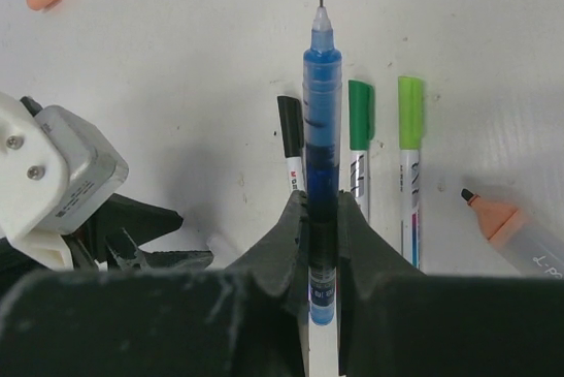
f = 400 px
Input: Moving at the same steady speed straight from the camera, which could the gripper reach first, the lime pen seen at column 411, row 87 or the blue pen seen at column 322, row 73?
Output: the blue pen
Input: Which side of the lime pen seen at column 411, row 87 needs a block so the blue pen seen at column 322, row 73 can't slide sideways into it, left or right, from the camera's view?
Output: left
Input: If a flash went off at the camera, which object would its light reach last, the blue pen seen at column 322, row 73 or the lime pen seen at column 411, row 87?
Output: the lime pen
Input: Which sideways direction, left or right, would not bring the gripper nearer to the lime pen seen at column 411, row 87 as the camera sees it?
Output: left
